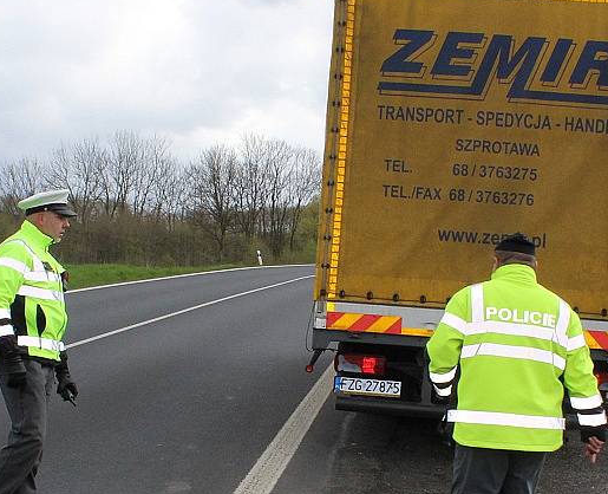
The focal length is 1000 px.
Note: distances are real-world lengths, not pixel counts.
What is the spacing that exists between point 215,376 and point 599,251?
5973 mm

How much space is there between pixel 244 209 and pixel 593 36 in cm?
5928

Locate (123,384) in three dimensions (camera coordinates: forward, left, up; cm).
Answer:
(1131, 203, -155)

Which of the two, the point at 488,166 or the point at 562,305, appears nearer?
the point at 562,305

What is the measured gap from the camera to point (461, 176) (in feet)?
25.5

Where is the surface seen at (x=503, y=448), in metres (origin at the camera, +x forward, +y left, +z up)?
(4.39, -0.89, -0.90)

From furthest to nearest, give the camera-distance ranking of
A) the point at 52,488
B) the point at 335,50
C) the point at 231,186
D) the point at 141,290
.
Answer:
the point at 231,186
the point at 141,290
the point at 335,50
the point at 52,488

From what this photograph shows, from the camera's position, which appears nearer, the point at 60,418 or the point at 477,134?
the point at 477,134

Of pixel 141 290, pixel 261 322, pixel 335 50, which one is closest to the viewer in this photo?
pixel 335 50

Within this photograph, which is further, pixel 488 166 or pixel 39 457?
pixel 488 166

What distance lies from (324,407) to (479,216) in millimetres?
3470

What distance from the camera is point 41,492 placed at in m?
6.59

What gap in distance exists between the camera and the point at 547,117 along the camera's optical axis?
303 inches

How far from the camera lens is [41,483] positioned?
680 cm

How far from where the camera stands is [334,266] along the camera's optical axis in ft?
25.9

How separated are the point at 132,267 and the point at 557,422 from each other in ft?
118

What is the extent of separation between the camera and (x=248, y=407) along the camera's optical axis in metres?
10.2

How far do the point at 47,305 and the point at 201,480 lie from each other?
212 cm

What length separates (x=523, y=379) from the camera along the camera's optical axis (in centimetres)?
448

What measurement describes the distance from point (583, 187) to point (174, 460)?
378 centimetres

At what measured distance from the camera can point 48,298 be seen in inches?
217

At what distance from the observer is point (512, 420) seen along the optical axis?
4.41 metres

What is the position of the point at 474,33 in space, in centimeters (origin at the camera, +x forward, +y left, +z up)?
(772, -131, 164)
